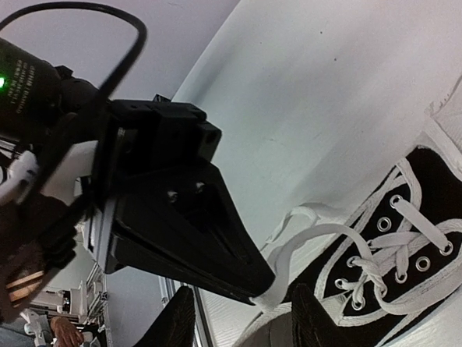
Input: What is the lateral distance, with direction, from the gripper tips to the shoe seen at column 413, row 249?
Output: 9.2 centimeters to the right.
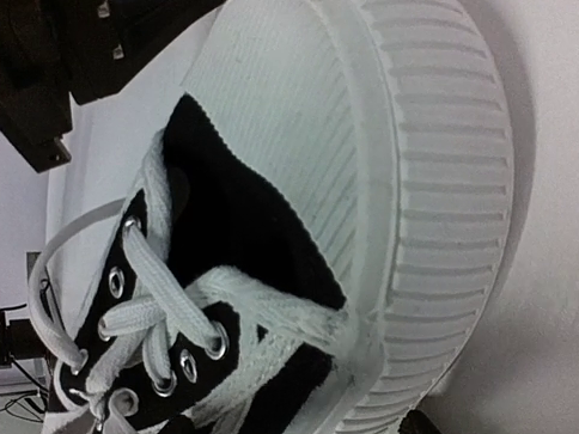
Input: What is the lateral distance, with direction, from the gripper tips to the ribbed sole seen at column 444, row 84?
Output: 2.4 centimeters to the right.
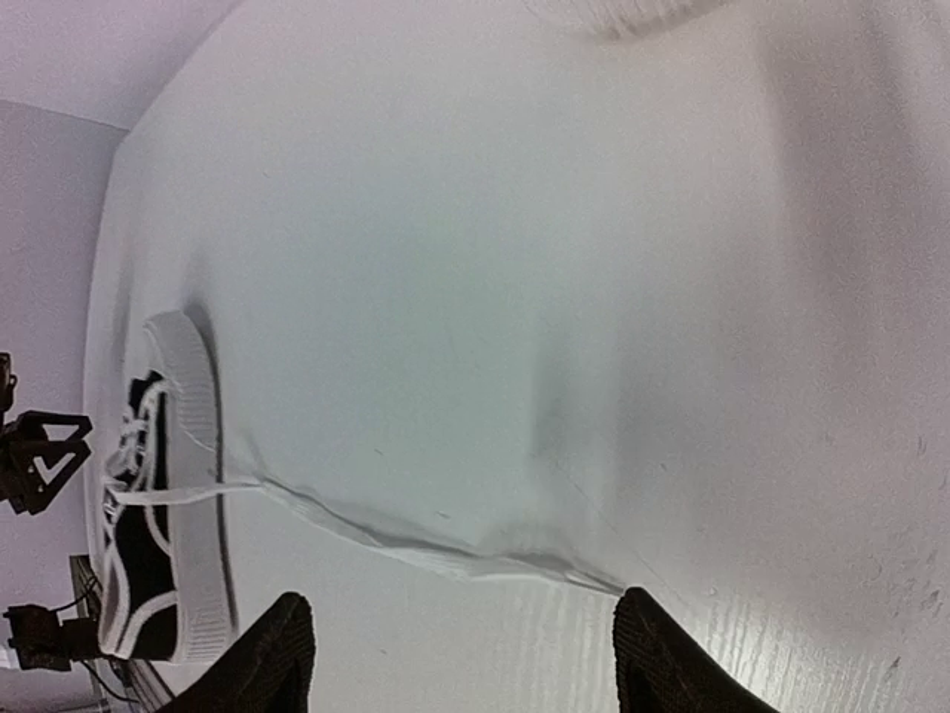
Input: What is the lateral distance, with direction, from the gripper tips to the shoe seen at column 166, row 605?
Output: 18.4 centimeters to the left.
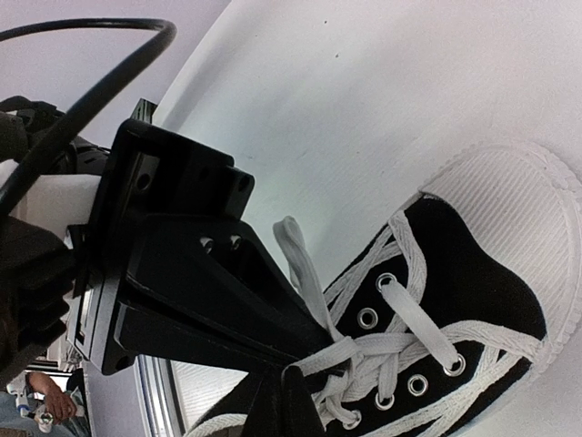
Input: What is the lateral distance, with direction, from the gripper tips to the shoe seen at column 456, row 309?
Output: 5.7 centimeters to the right.
